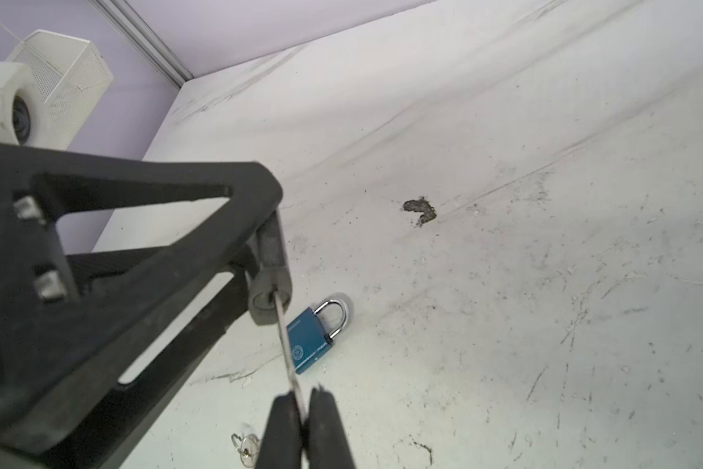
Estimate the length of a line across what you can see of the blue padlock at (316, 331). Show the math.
Physical span ~ 3.5 cm
Opposite edges: (301, 313), (329, 347)
Span in pixels = sqrt((329 - 301)**2 + (347 - 313)**2) = 44 px
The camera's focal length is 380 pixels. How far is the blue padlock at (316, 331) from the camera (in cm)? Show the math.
Distance from the camera = focal length * physical span / span in pixels = 380 * 3.5 / 44 = 30.2 cm
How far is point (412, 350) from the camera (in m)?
0.273
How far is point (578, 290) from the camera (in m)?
0.239
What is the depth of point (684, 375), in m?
0.196
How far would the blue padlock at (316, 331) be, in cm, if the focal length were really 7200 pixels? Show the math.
Distance from the camera = focal length * physical span / span in pixels = 7200 * 3.5 / 44 = 572.7 cm
